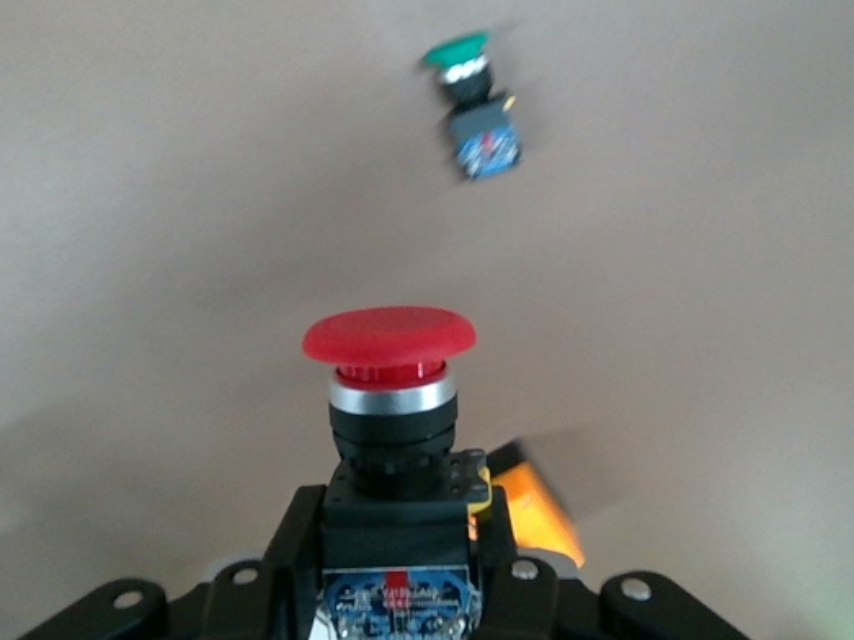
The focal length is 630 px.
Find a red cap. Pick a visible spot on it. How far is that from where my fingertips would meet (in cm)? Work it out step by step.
Where the fingertips would meet: at (399, 518), depth ≈ 16.4 cm
Red cap: at (378, 346), depth ≈ 14.2 cm
Forward = object depth - fingertip depth = 14.2 - 16.4 = -2.2 cm
Right of the fingertips ≈ -0.3 cm
Down from the fingertips ≈ -4.7 cm
Straight-line distance = √(forward² + right² + down²) = √((-2.2)² + (-0.3)² + (-4.7)²) = 5.2 cm
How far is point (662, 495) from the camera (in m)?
0.50
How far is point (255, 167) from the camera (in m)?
0.40
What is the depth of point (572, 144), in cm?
39.5
